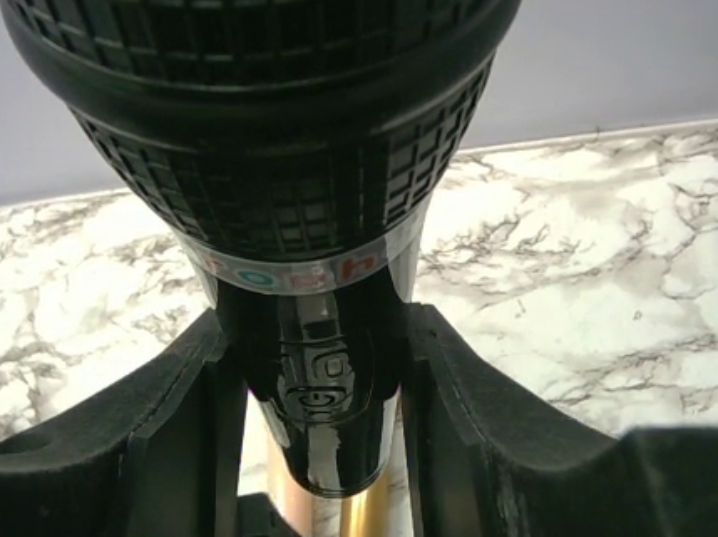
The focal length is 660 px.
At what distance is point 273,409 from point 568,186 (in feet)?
1.600

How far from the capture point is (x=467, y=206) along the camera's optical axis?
59.6 cm

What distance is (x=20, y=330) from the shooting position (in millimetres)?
737

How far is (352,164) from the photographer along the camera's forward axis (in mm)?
68

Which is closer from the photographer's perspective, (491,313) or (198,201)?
(198,201)

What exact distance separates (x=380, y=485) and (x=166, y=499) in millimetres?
425

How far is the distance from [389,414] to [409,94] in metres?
0.100

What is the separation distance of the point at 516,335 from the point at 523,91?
209 mm

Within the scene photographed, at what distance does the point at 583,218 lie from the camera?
21.64 inches

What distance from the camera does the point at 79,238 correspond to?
0.774 metres

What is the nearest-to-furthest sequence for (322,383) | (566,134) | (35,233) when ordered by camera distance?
1. (322,383)
2. (566,134)
3. (35,233)

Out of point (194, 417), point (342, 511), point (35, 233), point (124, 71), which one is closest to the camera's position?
point (124, 71)

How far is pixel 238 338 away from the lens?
113 millimetres

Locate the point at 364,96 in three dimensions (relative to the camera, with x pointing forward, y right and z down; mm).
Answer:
(61, 0, -16)

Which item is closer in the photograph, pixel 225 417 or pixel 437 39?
pixel 437 39

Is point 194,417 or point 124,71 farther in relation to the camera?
point 194,417

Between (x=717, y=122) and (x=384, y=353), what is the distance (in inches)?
21.01

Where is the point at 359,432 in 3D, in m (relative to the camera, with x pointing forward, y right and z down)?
(0.144, 0.000, 0.035)

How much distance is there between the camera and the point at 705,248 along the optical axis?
0.501 m

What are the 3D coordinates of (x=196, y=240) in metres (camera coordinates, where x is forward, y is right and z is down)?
(0.082, -0.020, -0.004)

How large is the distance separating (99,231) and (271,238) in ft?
2.454

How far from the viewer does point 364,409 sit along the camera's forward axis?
135mm

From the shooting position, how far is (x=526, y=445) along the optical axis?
7.0cm
